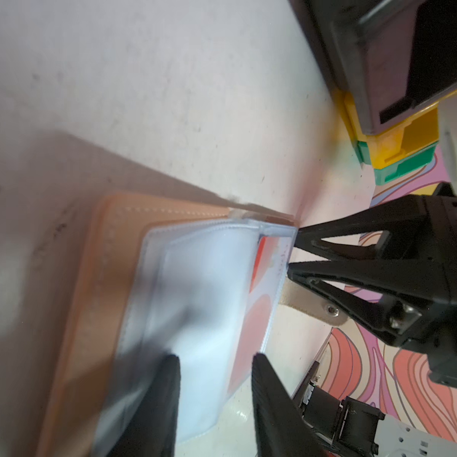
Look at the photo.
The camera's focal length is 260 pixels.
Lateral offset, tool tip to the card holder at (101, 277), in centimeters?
left 2.7
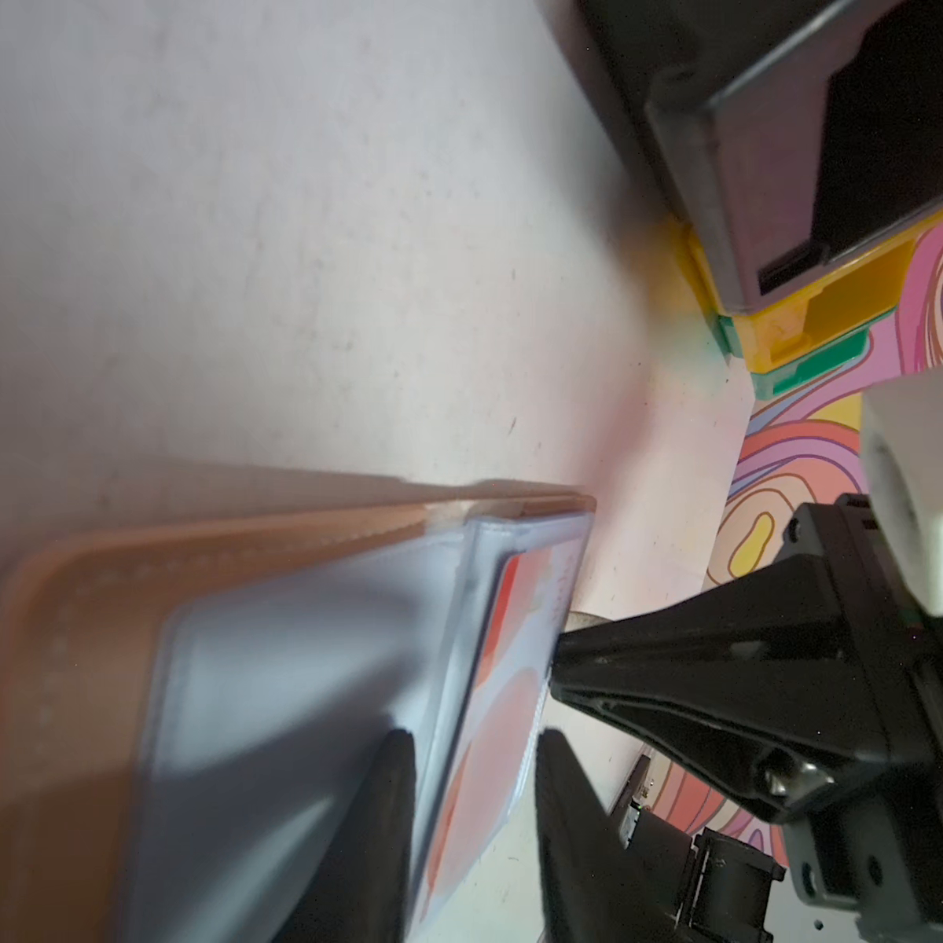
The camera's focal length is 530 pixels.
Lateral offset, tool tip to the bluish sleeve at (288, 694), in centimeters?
left 2.5
